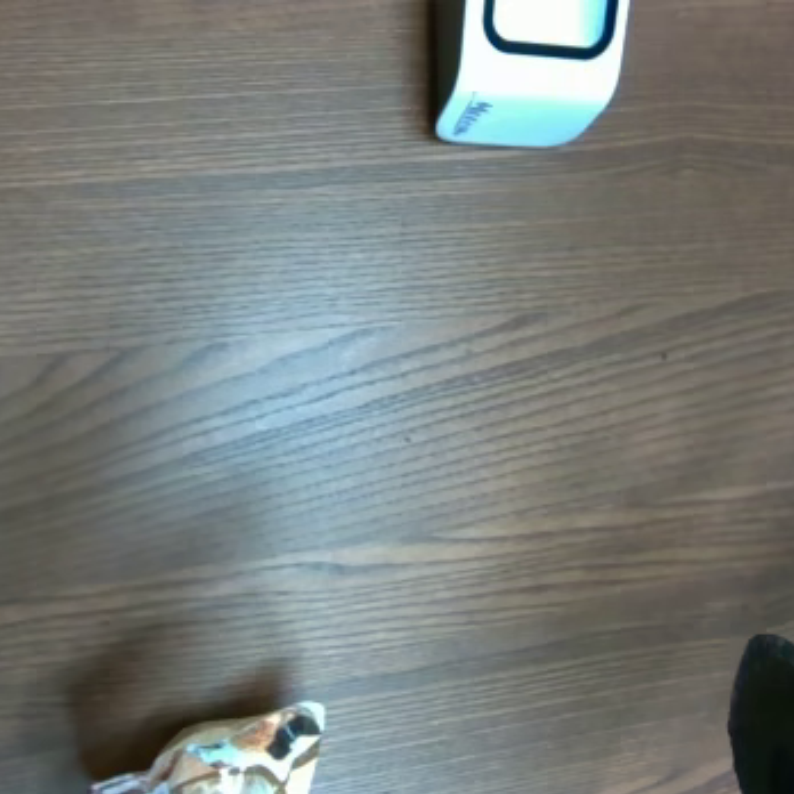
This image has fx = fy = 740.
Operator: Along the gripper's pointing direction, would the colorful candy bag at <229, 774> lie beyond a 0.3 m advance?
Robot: no
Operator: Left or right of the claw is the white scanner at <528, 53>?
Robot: The answer is right.
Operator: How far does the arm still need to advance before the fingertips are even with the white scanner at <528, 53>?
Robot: 34.5 cm ahead.
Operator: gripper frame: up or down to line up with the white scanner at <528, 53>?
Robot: It's up.
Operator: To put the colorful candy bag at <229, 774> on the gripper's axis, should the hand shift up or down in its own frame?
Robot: Move the gripper down.
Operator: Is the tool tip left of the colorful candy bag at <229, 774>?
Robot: no
